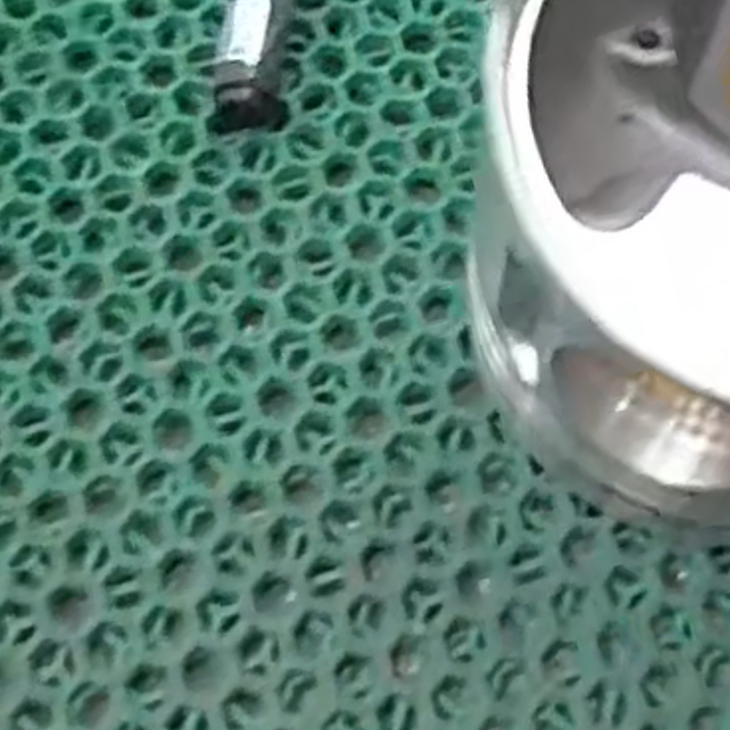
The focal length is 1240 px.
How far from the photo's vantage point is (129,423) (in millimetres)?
278

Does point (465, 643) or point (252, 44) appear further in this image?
point (252, 44)

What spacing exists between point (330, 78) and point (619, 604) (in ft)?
0.476

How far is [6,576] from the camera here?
10.52 inches

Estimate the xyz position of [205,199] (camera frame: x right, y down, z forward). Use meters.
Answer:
(-0.038, -0.040, 0.299)

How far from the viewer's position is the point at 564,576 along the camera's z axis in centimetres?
26.3

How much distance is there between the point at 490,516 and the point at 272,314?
69mm

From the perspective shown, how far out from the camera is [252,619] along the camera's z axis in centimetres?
26.3

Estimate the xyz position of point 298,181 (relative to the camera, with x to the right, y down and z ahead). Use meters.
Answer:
(-0.016, -0.044, 0.300)

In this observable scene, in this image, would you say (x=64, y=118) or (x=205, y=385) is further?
(x=64, y=118)

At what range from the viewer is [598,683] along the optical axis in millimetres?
255

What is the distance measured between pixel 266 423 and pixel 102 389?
0.038 metres

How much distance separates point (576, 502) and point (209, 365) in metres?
0.088

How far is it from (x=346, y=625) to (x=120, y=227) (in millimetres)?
109

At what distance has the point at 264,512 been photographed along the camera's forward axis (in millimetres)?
271

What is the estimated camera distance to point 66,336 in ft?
0.940

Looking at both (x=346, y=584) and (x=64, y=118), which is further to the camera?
(x=64, y=118)

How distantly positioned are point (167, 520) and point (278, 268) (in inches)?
2.52

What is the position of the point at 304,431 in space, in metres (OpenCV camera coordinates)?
(-0.013, 0.015, 0.277)

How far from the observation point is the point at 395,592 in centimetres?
26.4

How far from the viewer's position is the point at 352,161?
0.301 metres
